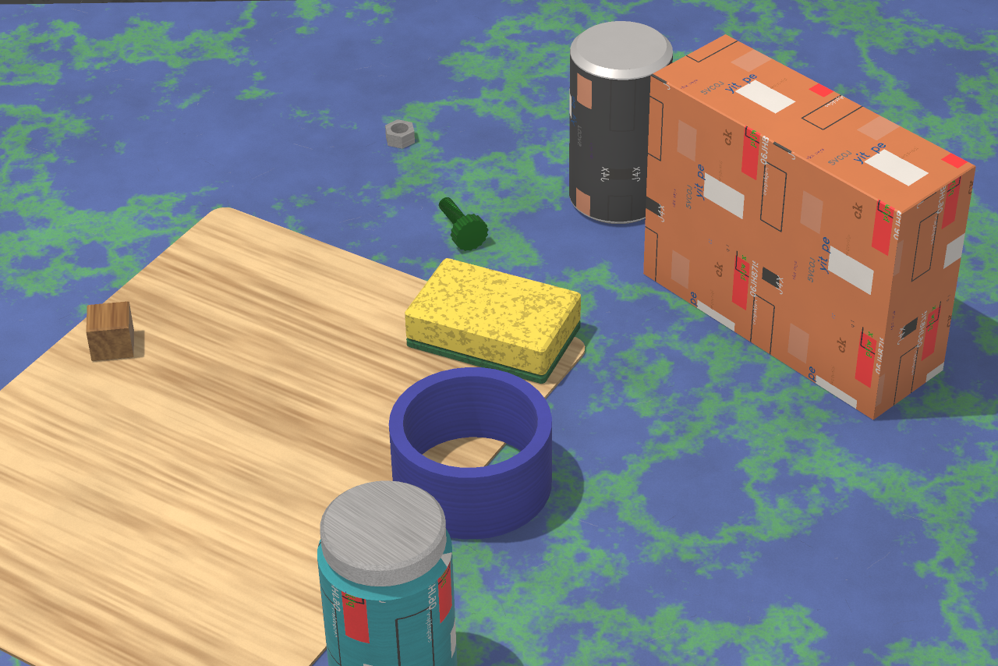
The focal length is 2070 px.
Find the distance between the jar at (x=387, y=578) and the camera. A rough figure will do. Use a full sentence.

The depth of the jar at (x=387, y=578) is 3 ft.

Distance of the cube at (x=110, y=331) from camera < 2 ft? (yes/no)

No.

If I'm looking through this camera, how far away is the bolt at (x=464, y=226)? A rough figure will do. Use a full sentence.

The distance between the lens and the bolt at (x=464, y=226) is 4 ft.

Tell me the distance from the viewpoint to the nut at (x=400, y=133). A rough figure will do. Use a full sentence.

The nut at (x=400, y=133) lies at roughly 5 ft from the camera.

